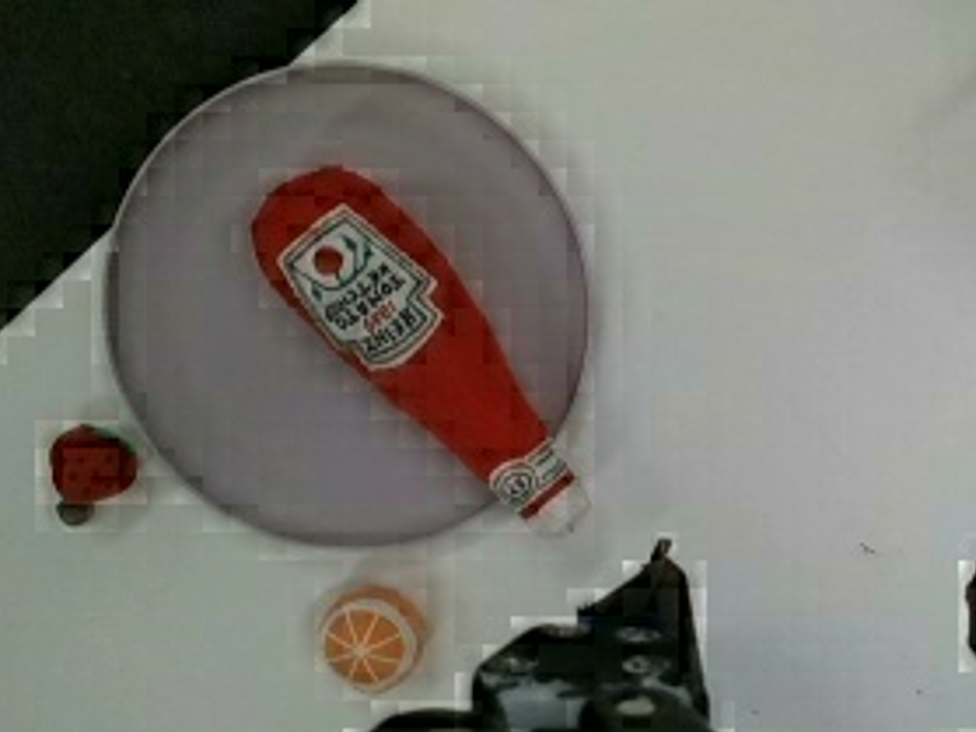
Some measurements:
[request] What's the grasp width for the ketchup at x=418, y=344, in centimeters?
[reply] 5.8 centimeters
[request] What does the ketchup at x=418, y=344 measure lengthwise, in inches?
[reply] 8.3 inches
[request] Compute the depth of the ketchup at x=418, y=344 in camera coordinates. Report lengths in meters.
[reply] 0.508 meters
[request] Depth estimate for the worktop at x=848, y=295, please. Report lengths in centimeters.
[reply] 55.4 centimeters
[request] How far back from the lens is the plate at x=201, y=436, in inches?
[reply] 21.7 inches
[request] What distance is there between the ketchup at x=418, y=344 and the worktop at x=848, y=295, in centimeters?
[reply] 21.9 centimeters
